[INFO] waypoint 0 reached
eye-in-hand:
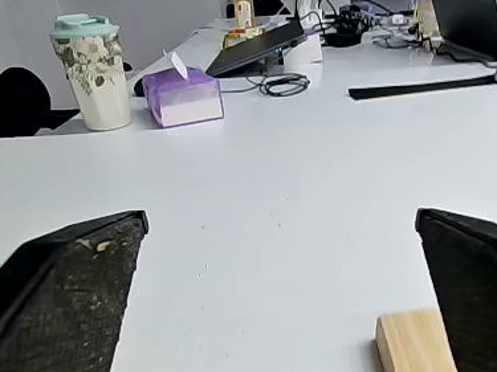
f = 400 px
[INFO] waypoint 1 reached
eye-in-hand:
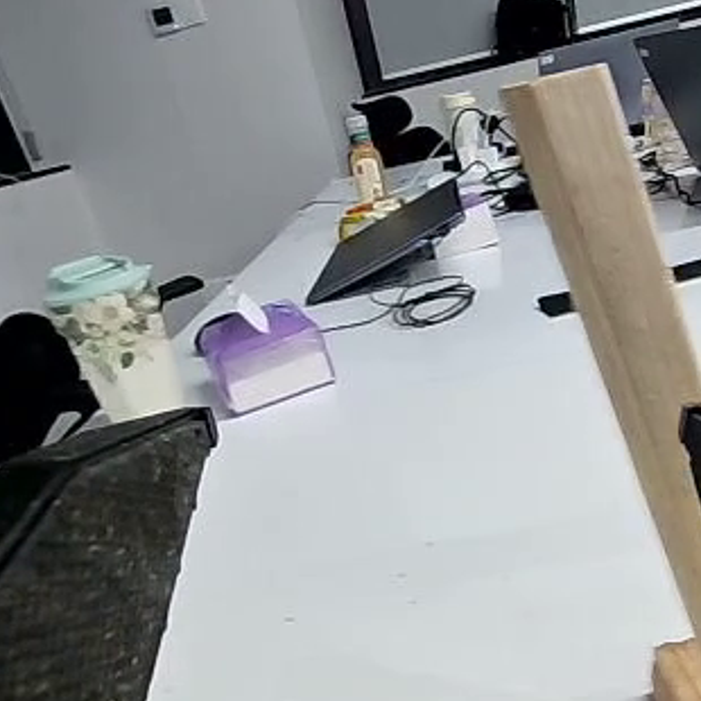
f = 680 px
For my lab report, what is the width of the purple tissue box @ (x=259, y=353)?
0.100 metres
